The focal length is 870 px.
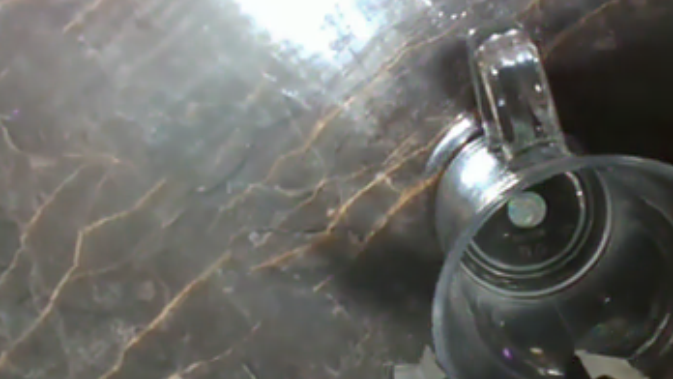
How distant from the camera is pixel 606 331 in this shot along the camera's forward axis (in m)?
0.36

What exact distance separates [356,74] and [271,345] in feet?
0.40

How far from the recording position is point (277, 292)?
0.37 m

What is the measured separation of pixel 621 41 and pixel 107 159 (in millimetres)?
213

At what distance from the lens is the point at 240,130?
35.9cm

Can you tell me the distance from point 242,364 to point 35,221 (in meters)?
0.11

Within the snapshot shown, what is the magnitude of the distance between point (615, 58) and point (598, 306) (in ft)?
0.33

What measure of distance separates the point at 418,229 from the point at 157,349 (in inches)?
4.92

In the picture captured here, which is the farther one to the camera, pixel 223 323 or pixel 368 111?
pixel 223 323

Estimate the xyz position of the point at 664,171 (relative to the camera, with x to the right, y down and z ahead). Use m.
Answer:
(0.086, -0.005, 0.228)

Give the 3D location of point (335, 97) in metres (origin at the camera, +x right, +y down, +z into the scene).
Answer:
(0.000, -0.037, 0.354)

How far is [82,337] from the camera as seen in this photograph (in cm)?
38.3

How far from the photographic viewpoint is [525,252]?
36.3 centimetres

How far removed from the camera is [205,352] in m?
0.38

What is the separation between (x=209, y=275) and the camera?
1.226 feet

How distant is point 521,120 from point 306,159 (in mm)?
120

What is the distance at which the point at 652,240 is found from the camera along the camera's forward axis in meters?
0.35

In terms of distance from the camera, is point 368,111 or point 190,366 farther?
point 190,366

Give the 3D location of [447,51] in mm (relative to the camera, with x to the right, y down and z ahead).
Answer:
(44, -55, 348)

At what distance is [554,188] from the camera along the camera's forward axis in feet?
1.17

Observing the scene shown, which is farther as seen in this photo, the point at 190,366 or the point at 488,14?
the point at 190,366
